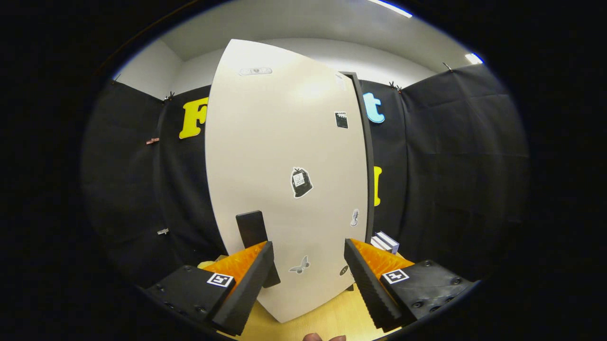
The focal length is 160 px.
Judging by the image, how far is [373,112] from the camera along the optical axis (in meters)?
0.866

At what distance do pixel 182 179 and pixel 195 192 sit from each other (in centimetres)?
13.1

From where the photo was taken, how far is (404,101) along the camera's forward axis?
2.843ft

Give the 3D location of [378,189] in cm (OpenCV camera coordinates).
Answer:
(45.5, 9.6, 92.2)

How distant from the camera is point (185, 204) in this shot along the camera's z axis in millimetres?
686

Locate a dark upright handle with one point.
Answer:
(252, 230)

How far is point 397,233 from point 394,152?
0.699 metres

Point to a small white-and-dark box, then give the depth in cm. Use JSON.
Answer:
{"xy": [386, 240], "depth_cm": 55.5}

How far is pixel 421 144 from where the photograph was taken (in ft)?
2.655

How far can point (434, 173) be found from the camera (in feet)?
2.424

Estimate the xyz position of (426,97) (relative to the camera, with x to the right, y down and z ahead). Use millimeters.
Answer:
(780, -594, 656)

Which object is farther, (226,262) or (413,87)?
(413,87)

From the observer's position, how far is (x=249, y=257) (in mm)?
109

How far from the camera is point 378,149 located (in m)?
0.897

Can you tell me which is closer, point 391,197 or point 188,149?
point 188,149

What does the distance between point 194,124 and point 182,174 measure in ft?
1.117

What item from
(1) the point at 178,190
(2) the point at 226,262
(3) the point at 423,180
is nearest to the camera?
(2) the point at 226,262

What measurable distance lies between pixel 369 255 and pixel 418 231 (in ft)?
3.623

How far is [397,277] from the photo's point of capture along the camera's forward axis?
0.060 metres
